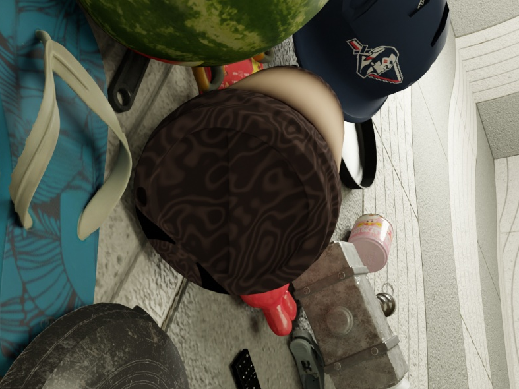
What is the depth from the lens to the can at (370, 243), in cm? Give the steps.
Opposite edges: (370, 213), (370, 272)
True size across the line of sight ≈ 9.4 cm
Size in the image = 272 - 213 = 59 px
Focal length ≈ 610 px
Distance = focal length × true size / size in the image = 610 × 9.4 / 59 = 97.2 cm
